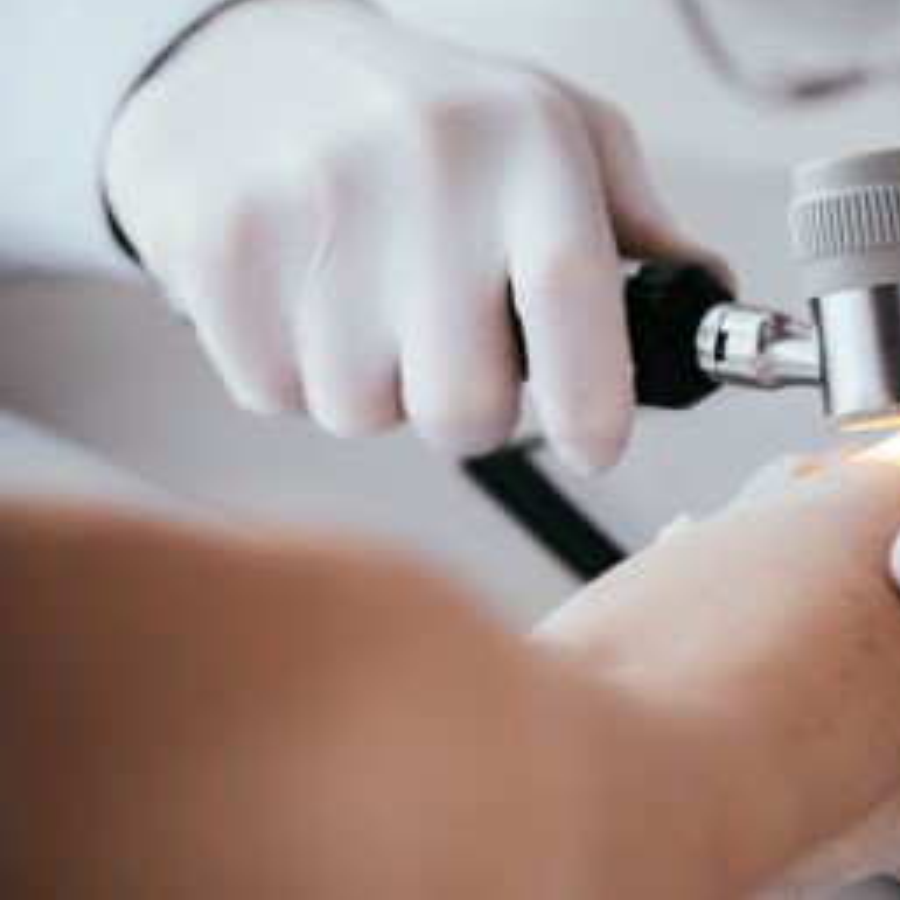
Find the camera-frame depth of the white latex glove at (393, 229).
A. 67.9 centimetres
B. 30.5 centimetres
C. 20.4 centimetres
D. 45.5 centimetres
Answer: A. 67.9 centimetres
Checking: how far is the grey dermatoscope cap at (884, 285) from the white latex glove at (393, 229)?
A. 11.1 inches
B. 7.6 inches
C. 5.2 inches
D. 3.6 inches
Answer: C. 5.2 inches
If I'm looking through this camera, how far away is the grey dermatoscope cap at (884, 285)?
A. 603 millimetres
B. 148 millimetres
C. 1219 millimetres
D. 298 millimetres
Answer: A. 603 millimetres
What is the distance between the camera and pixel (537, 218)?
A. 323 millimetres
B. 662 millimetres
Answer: B. 662 millimetres
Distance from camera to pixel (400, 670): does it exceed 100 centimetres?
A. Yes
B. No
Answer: B. No
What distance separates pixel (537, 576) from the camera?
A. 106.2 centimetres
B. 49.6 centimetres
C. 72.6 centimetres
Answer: C. 72.6 centimetres
